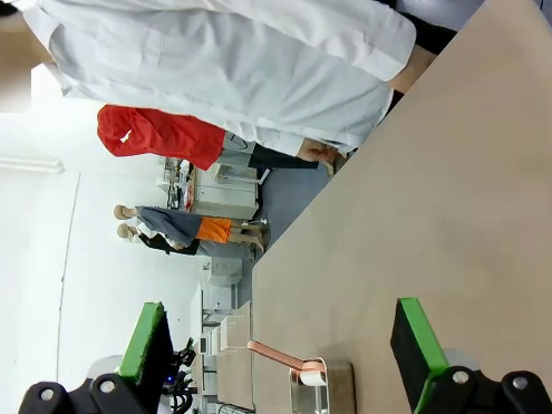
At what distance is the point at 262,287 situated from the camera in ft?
4.012

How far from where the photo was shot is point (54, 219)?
4636mm

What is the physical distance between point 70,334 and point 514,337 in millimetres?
5083

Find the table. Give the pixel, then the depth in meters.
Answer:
(487, 186), 0.408 meters

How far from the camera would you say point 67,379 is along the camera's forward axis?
13.734 feet

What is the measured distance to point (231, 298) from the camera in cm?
537.5

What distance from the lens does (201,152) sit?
2.679 metres

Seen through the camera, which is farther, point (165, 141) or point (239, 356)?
point (165, 141)

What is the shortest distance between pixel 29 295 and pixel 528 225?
17.115ft

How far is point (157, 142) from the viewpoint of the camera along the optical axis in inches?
97.54

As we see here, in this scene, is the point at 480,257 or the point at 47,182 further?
the point at 47,182

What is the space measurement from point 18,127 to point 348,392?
4884 millimetres

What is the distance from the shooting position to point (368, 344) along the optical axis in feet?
2.017

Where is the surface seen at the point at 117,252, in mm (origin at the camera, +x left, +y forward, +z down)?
(2029, 4892, 585)

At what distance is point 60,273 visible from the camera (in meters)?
4.494

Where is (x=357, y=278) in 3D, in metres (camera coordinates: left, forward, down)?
(-0.139, 0.677, 0.123)

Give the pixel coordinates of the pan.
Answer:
[322, 393]

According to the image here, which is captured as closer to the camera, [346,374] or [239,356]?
[346,374]

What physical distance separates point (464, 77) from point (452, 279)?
0.829ft
